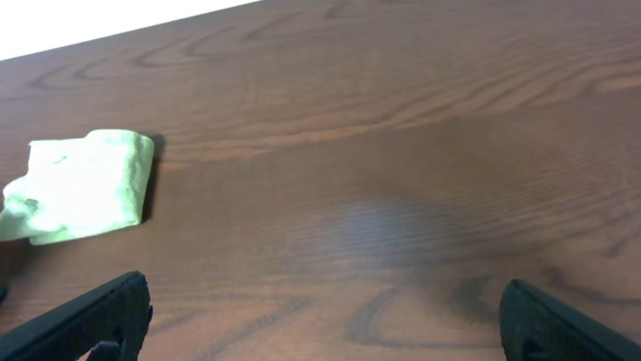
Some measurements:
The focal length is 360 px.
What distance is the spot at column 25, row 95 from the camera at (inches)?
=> 24.1 in
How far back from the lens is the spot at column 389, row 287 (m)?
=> 0.326 m
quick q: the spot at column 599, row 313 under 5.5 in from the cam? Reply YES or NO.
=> NO
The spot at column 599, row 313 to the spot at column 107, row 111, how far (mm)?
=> 634 mm
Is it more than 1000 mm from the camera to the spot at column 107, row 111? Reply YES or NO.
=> NO
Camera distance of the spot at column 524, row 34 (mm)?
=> 464 mm
